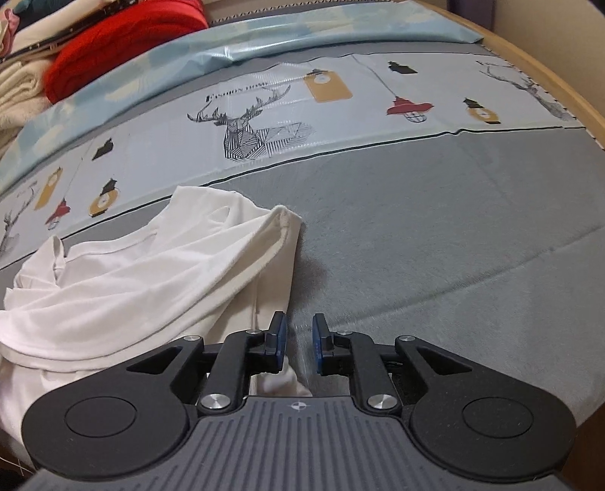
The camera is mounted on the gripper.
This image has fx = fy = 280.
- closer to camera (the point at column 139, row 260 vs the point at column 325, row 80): the point at column 139, row 260
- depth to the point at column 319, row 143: 337 millimeters
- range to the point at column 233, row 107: 424 millimeters
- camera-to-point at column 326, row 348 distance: 97 millimeters
